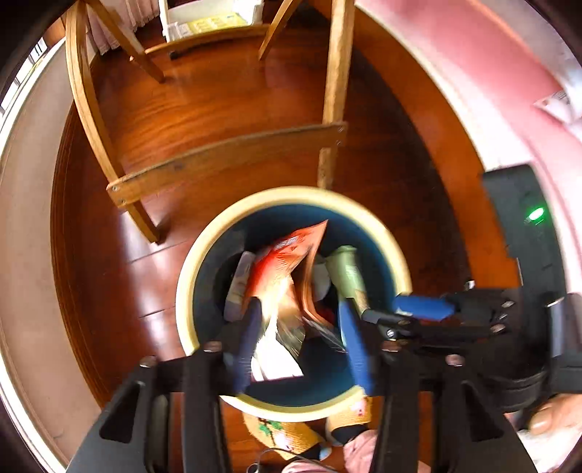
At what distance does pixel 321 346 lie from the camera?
333 millimetres

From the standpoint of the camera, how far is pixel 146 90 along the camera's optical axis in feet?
1.38

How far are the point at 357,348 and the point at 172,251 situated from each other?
43.5 cm

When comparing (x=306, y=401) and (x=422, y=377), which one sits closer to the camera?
(x=422, y=377)

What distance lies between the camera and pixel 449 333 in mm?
99

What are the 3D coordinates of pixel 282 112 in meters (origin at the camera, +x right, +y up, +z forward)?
(-0.047, 0.349, 0.493)

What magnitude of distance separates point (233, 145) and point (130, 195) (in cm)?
18.4

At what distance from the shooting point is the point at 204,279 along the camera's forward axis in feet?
0.72

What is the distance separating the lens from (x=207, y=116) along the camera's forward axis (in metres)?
0.45

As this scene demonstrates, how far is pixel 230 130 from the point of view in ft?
1.51

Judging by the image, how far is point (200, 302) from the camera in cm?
21.9

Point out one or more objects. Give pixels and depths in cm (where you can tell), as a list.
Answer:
- bin (291, 198): 21.5 cm
- orange snack bag (287, 271)

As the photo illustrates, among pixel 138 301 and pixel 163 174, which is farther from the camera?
pixel 138 301

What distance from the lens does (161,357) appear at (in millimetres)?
378

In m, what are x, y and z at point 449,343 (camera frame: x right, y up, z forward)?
(0.077, -0.049, 0.090)

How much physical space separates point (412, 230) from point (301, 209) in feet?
1.33

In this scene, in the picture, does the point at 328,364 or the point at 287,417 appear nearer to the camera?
the point at 287,417

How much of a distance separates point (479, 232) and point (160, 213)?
26.19 inches
